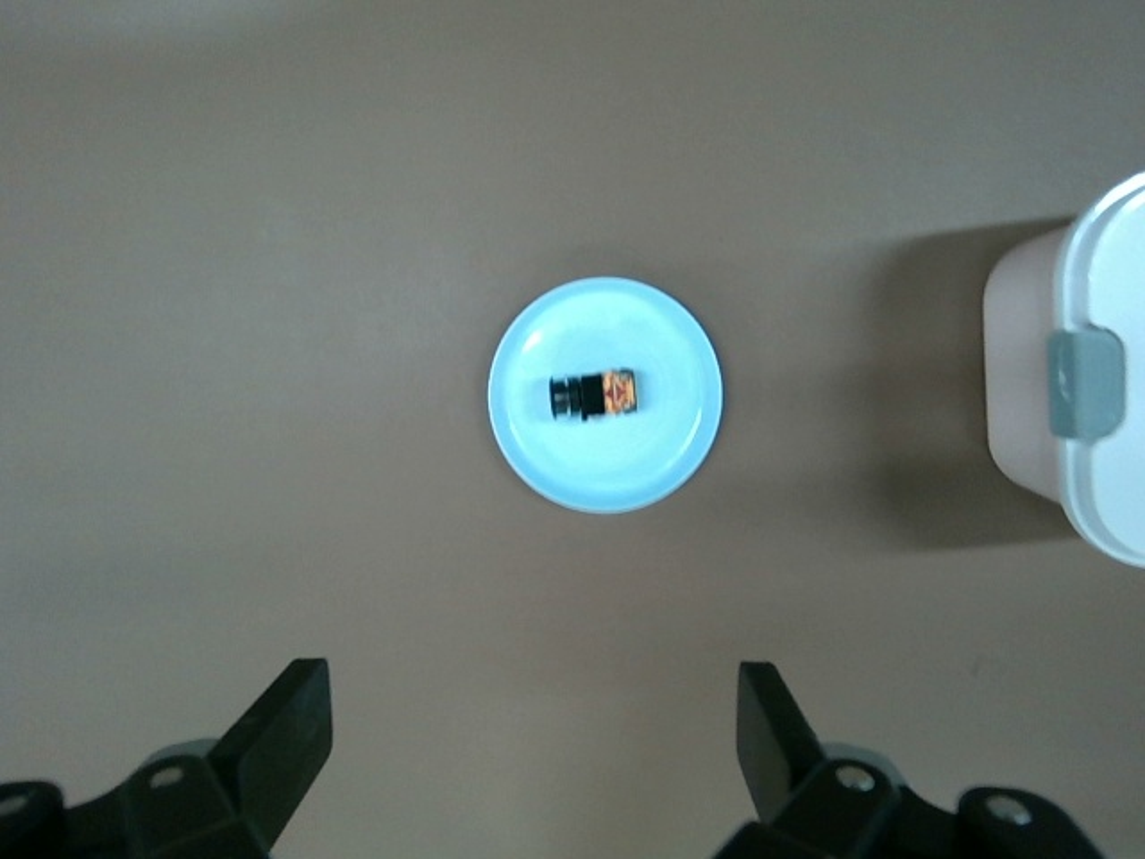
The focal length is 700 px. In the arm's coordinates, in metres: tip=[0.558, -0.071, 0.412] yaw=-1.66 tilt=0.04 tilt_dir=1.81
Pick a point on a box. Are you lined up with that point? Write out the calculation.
Box: pixel (1092, 383)
Spot straight below the gripper: (584, 462)
Error right in the image ≈ 0.302 m
Error up in the image ≈ 0.062 m
Image right, in the arm's axes = (cos(yaw), sin(yaw)) = (cos(-1.66), sin(-1.66)) = (-0.089, -0.996)
Image up, in the arm's axes = (-sin(yaw), cos(yaw)) = (0.996, -0.089)
Move = error right × image right + error up × image up = 0.302 × (-0.089, -0.996) + 0.062 × (0.996, -0.089) = (0.035, -0.306) m
New position = tip + move = (0.558, -0.071) + (0.035, -0.306) = (0.593, -0.377) m
Distance to move = √(0.035² + (-0.306)²) = 0.308 m
Lined up (within 0.02 m)? 0.308 ≥ 0.02, so no
